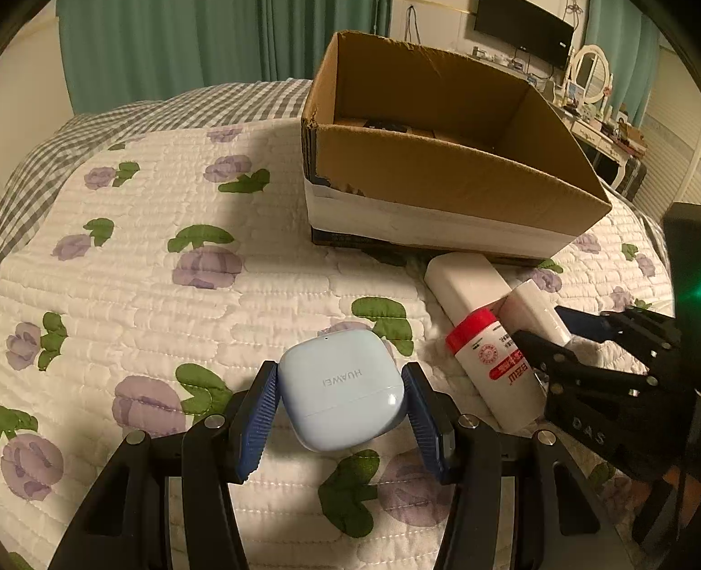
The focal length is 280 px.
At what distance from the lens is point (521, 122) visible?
23.0 centimetres

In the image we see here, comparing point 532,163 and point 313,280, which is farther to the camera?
point 532,163

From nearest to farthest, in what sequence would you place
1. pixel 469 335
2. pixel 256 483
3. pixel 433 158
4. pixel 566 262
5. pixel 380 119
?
pixel 256 483 < pixel 433 158 < pixel 469 335 < pixel 566 262 < pixel 380 119

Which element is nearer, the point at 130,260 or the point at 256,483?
the point at 256,483

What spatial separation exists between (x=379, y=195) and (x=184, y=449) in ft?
0.470

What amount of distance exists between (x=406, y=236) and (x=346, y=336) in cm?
9.2

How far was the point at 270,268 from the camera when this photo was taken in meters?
0.183

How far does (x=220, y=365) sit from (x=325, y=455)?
0.071 metres

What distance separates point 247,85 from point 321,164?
0.440 metres

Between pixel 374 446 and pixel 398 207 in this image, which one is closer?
pixel 374 446

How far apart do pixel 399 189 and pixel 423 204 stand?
1.8 centimetres

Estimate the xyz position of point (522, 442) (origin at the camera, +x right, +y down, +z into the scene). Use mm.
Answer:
(55, 49, 66)

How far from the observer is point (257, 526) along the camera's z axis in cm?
8.5

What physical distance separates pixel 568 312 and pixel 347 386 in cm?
17.8

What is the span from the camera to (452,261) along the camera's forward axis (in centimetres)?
19.0

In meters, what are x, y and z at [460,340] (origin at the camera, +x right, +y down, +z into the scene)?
(0.067, 0.033, 0.157)

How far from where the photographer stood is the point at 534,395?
0.124 m

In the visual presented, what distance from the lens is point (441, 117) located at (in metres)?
0.268

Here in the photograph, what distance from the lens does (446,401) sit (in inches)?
3.45

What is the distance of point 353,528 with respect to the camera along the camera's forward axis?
92mm

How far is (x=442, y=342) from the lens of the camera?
17.4 cm

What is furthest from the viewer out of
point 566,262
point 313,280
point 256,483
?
point 566,262

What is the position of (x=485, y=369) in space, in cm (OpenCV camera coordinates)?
(7.9, 4.8, 14.3)
